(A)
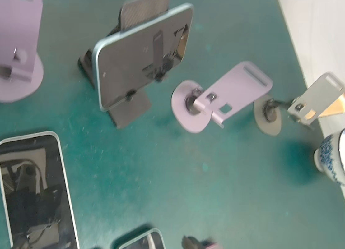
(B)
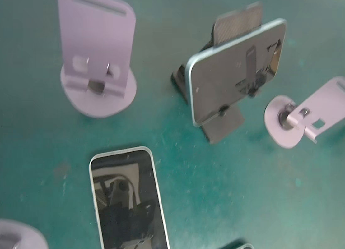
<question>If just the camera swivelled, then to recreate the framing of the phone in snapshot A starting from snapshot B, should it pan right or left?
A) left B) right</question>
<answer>B) right</answer>
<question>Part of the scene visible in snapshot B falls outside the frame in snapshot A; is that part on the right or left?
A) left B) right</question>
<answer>A) left</answer>
